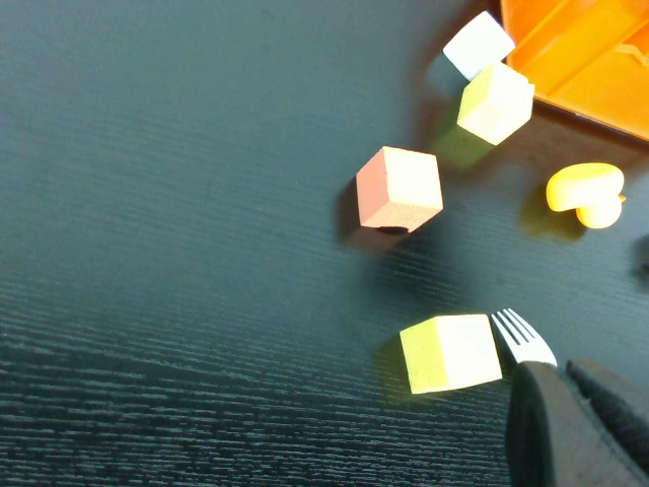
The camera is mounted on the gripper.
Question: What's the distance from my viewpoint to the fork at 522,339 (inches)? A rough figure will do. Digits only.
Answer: 15

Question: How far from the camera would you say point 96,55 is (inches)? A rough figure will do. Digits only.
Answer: 14

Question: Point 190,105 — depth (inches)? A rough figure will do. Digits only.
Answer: 14

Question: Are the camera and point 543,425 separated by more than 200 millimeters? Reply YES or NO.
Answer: NO

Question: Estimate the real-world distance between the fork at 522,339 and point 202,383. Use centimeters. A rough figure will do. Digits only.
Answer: 20

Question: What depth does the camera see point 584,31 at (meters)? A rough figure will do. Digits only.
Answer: 0.42

